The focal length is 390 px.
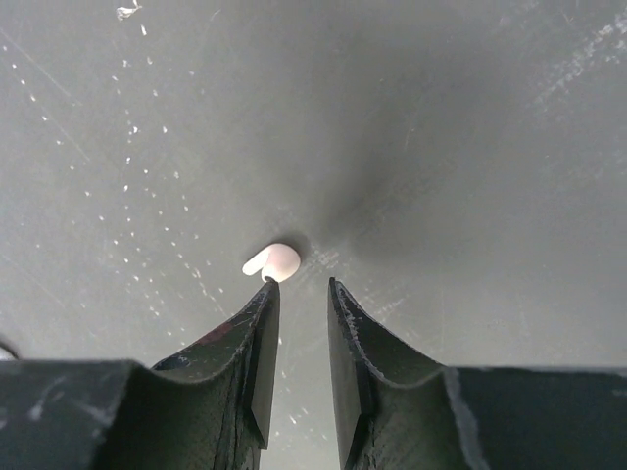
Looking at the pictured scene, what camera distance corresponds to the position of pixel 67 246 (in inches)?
9.35

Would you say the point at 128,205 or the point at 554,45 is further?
the point at 128,205

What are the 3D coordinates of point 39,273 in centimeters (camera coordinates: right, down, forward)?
(-18.8, 2.4, 26.1)

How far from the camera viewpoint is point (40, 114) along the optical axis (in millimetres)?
201

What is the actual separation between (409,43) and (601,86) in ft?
0.19

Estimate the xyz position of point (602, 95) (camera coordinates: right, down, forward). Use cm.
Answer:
(8.4, -4.2, 11.1)

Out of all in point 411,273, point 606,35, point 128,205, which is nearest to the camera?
point 606,35

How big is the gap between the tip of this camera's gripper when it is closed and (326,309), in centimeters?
3.5

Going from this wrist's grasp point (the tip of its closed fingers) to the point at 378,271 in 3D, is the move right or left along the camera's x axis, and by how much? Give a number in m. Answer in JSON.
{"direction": "right", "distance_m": 0.031}

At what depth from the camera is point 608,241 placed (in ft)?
0.41

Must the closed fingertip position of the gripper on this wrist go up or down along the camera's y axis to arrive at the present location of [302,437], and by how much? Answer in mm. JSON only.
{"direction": "down", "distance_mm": 95}

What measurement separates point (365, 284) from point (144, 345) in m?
0.16

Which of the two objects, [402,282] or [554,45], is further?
[402,282]

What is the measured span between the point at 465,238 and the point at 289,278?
8.0cm

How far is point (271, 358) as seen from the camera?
116mm

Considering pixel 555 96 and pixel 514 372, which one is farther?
pixel 555 96

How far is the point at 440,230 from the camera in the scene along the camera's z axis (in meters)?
0.14

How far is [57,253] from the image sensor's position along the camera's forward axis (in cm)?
24.4

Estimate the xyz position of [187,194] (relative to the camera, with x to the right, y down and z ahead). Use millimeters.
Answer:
(-61, -21, 185)

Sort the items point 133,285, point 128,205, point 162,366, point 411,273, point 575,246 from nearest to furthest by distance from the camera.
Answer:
1. point 162,366
2. point 575,246
3. point 411,273
4. point 128,205
5. point 133,285

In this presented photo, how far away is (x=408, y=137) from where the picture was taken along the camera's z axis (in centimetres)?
13.6

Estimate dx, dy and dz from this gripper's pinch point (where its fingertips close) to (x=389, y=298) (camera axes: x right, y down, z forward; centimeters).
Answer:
(3.6, 0.5, 1.4)

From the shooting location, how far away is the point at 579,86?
0.11 metres

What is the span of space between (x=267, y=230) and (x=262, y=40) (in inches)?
3.05

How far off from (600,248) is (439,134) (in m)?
0.07

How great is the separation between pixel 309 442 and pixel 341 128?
17.6cm

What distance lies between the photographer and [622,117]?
0.11 meters
